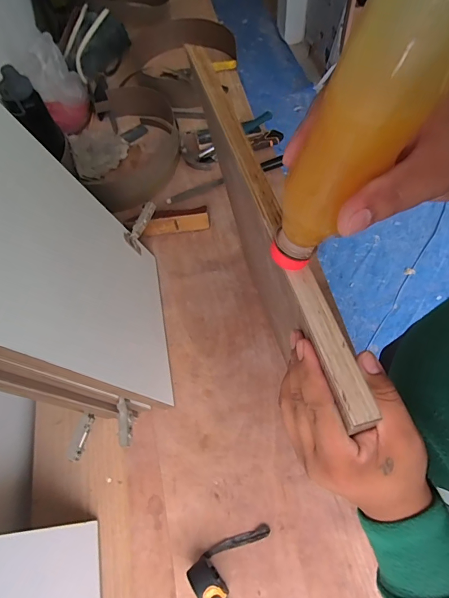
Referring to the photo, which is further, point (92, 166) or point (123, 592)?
point (92, 166)

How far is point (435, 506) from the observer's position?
25.9 centimetres

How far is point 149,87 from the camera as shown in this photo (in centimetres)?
106.9

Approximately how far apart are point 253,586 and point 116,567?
21.3 cm

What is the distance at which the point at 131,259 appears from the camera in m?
0.740

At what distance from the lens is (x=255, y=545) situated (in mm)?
566

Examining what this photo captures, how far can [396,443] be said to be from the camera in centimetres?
23.8

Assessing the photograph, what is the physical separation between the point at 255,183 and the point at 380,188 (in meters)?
0.136

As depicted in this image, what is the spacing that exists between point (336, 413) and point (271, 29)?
2755 millimetres

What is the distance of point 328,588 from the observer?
0.537m

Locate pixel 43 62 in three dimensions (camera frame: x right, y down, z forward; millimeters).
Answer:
(-452, -590, 944)

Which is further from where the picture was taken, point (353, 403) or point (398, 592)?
point (398, 592)

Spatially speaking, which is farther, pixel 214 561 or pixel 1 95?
pixel 1 95

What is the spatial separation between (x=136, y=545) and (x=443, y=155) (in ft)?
2.144

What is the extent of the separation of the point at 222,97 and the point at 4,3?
981mm

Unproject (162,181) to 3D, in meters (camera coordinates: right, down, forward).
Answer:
(-0.160, -0.304, 0.974)

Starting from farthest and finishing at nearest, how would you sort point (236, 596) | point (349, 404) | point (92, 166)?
point (92, 166), point (236, 596), point (349, 404)

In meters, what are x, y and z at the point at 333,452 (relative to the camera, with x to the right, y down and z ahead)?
(0.070, 0.099, 0.238)

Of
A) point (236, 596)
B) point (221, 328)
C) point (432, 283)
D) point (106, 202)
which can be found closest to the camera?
point (236, 596)

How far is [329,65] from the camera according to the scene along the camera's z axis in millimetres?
1854

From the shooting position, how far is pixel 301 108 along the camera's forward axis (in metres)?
1.969

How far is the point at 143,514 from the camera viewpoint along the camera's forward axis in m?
0.605

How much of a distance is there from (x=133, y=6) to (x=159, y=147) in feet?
2.359
